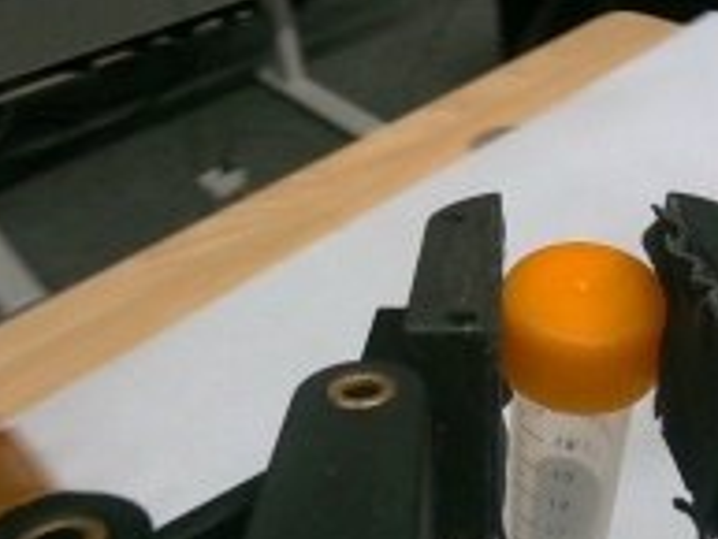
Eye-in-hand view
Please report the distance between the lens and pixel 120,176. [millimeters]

1788 millimeters

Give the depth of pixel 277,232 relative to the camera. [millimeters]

512 millimeters

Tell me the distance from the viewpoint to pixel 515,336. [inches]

3.6 inches

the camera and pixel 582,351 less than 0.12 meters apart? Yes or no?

Yes

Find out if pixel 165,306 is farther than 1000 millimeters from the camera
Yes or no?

No

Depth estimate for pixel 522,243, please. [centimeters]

43.6 centimeters

